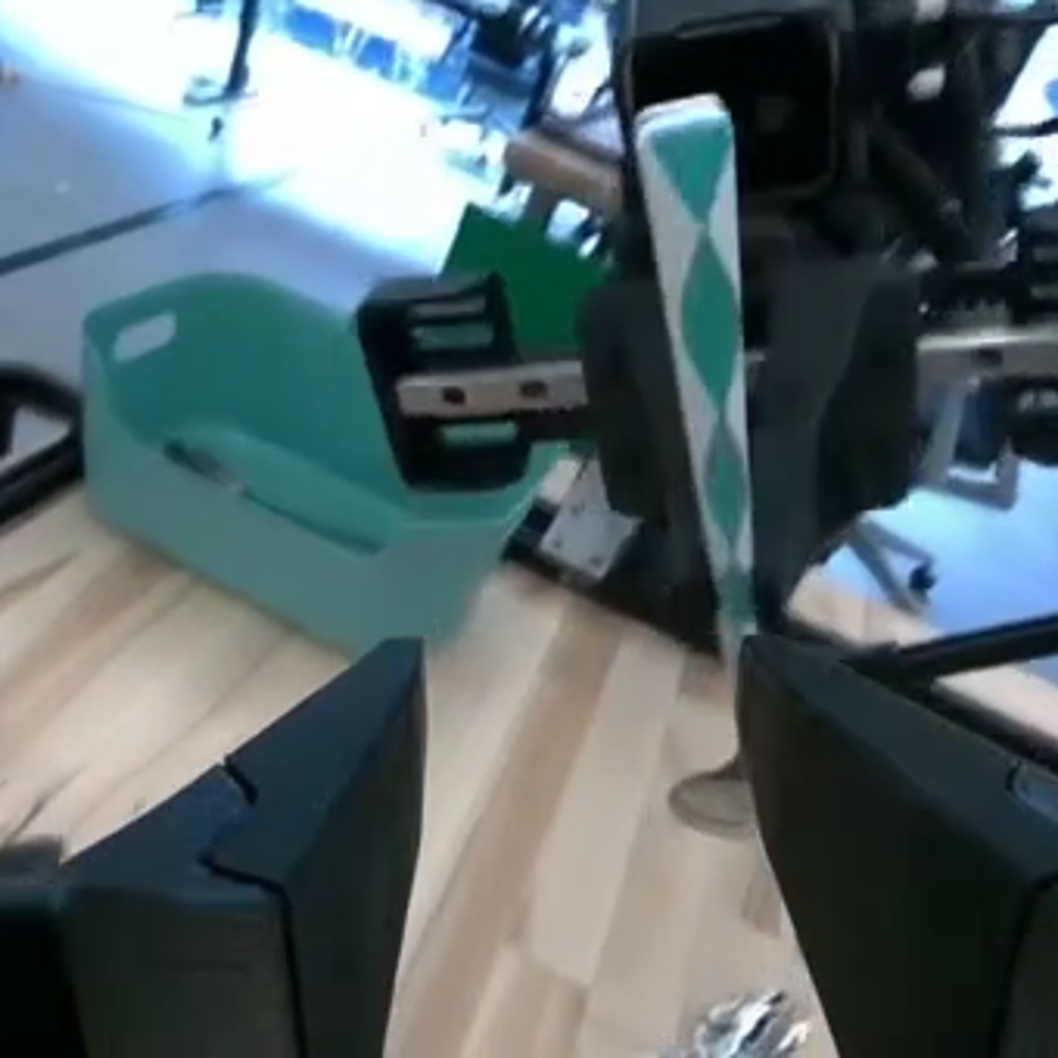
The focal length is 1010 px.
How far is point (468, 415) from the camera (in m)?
0.266
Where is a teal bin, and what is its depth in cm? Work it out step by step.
Pixel: (318, 546)
Opposite edges: (86, 346), (492, 563)
Apparent size = √((492 - 86)² + (563 - 346)²) = 460 px
Actual size ≈ 26.8 cm
Depth = focal length · actual size / apparent size = 1010 · 26.8 / 460 = 58.8 cm
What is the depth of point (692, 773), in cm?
60.4
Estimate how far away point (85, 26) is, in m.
4.537
